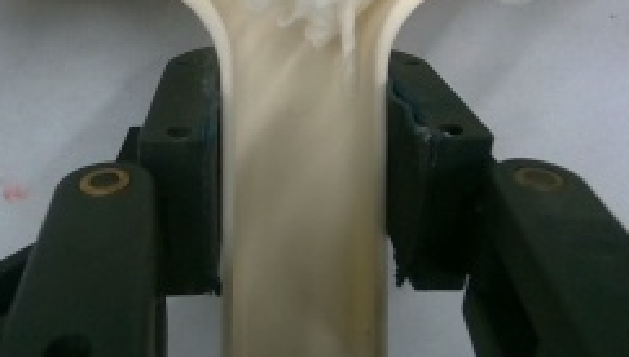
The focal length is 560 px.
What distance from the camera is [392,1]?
3.06 inches

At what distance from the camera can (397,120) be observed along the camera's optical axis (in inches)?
2.93

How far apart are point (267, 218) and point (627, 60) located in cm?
7.6

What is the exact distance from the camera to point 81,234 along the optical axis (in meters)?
0.051

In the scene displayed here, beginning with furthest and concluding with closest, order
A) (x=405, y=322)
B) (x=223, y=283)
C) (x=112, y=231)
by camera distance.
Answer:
(x=405, y=322), (x=223, y=283), (x=112, y=231)

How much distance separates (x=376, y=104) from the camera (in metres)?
0.080

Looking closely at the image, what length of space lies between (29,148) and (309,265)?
56 millimetres

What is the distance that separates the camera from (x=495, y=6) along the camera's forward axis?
104 mm

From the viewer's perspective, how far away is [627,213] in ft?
0.390

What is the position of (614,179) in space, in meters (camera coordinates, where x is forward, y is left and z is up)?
(0.116, -0.059, 0.000)

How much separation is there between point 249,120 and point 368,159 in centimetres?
1.9

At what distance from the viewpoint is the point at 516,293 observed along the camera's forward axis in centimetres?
6.3

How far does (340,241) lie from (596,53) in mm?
62

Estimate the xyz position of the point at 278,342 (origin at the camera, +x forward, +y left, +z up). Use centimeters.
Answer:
(9.3, 0.6, -2.6)

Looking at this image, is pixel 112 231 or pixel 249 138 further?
pixel 249 138

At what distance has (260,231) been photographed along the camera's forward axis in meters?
0.089

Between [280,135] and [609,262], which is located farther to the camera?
[280,135]

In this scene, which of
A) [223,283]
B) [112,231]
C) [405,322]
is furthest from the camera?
[405,322]

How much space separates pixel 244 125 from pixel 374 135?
0.020 meters

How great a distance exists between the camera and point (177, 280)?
0.224 feet

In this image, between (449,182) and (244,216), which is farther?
(244,216)

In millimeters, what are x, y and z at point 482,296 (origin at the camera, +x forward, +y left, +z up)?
(68, -19, -13)

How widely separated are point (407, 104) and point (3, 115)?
7.3 centimetres
